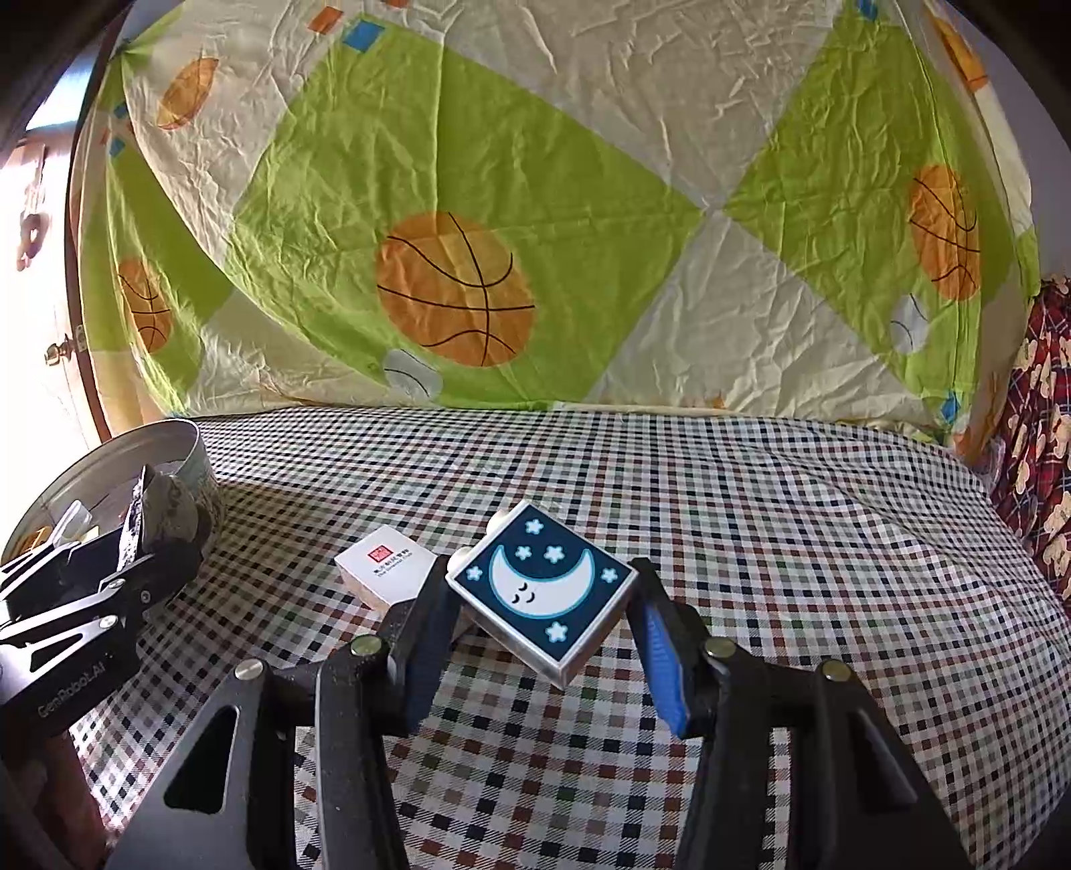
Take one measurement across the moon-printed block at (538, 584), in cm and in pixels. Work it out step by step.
Actual span: about 3.3 cm
Opposite edges: (497, 639), (578, 534)
Span in the image = sqrt((578 - 497)^2 + (639 - 534)^2) = 133 px
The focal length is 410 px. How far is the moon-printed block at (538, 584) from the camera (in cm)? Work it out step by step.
Depth = focal length * actual span / span in the image = 410 * 3.3 / 133 = 10.2 cm
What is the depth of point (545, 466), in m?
0.329
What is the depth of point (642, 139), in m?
0.264
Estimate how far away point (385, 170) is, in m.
0.290
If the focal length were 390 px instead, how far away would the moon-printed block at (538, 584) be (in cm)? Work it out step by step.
Depth = focal length * actual span / span in the image = 390 * 3.3 / 133 = 9.7 cm
